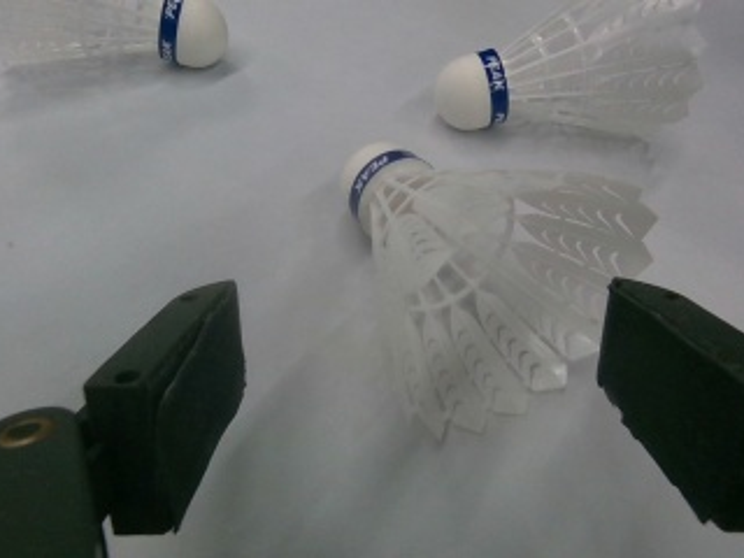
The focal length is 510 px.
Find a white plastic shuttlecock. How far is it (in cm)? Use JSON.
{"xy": [487, 298], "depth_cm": 14.1}
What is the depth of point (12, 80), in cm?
18.6
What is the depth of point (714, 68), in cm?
23.5
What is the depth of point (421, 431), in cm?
11.9
